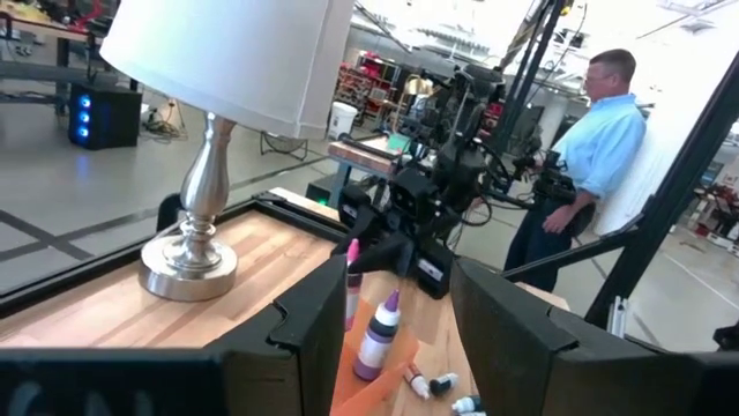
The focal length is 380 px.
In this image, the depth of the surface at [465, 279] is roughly 0.09m.
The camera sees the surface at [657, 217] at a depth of 0.67m.
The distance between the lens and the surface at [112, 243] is 2.07m.
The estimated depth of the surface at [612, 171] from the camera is 1.73m.
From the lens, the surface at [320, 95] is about 0.43m away.
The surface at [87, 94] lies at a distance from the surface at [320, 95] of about 3.58m.
